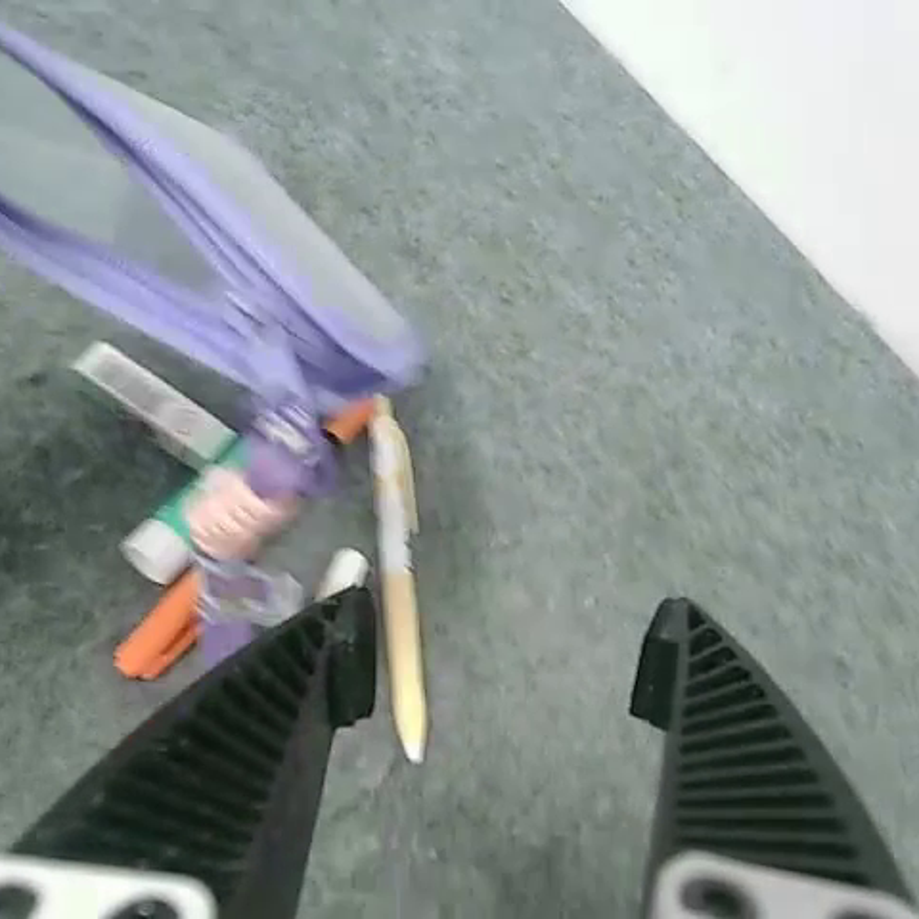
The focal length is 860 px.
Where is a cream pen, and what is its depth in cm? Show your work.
Location: (395, 584)
Opposite edges: (389, 402), (410, 761)
Apparent span = √((410 - 389)² + (761 - 402)²) = 360 px
True span ≈ 14.2 cm
Distance = focal length · true span / apparent span = 860 · 14.2 / 360 = 33.9 cm
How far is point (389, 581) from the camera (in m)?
0.328
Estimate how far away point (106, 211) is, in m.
0.355
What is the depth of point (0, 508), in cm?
29.4
